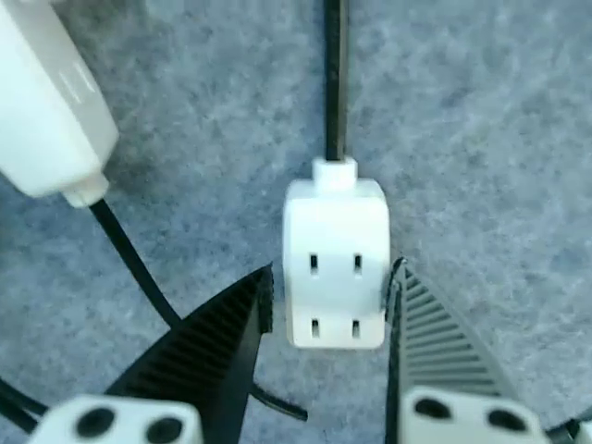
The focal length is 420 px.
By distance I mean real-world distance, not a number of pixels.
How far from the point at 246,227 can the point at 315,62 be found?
2.21 inches

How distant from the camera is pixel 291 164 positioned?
131 millimetres

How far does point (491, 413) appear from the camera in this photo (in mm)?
75

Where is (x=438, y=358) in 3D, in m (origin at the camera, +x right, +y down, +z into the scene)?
(0.031, 0.028, 0.089)

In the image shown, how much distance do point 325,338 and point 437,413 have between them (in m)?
0.064

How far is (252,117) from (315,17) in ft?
0.104

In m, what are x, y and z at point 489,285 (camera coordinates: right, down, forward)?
(0.072, 0.022, 0.154)

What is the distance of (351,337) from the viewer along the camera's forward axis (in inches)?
5.47

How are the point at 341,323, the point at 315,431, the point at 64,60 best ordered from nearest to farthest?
the point at 64,60 < the point at 341,323 < the point at 315,431

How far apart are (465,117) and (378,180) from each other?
0.031 metres

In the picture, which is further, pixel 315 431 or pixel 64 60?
pixel 315 431

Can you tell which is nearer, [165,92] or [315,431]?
[165,92]

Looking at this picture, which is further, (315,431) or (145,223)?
(315,431)

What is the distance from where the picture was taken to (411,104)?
123 mm

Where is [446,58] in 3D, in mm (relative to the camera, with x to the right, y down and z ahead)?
(43, -46, 117)

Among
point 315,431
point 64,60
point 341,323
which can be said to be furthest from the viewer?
point 315,431

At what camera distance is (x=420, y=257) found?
14.8 centimetres

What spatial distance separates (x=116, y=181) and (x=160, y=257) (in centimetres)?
3.0

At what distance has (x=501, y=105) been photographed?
0.124 metres

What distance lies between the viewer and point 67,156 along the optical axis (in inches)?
3.94

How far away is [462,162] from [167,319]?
0.378ft

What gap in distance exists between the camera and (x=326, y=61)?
4.57 inches

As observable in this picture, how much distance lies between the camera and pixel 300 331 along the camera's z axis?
138mm
